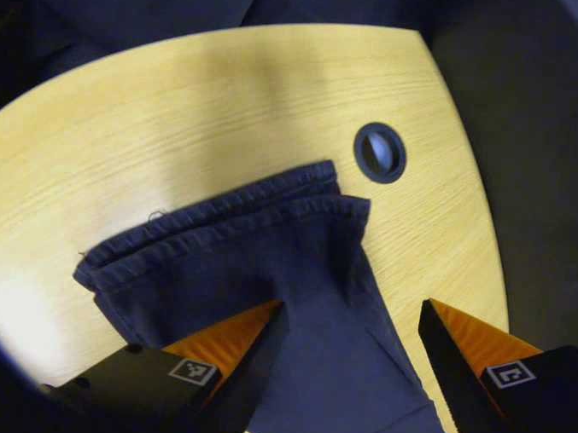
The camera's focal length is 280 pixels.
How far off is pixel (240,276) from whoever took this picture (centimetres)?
The range from the camera to pixel (240,276) is 22.8cm.
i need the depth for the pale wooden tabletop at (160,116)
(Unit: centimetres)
By my estimate, the pale wooden tabletop at (160,116) is 20.3cm from the camera.
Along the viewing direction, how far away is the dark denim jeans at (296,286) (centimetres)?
From the lens, the dark denim jeans at (296,286) are about 24.6cm away.
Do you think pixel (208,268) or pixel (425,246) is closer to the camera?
From the camera's viewpoint, the closer of pixel (208,268) and pixel (425,246) is pixel (208,268).
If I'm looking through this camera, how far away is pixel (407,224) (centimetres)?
The camera sees pixel (407,224) at a depth of 29.3cm.
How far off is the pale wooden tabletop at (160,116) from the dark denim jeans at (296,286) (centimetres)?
The estimated distance from the pale wooden tabletop at (160,116) to the dark denim jeans at (296,286) is 20.9cm.
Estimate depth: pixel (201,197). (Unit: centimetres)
The camera is separated from pixel (201,197) by 22.0cm.
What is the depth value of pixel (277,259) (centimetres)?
The distance from the camera to pixel (277,259) comes out to 24.0cm.
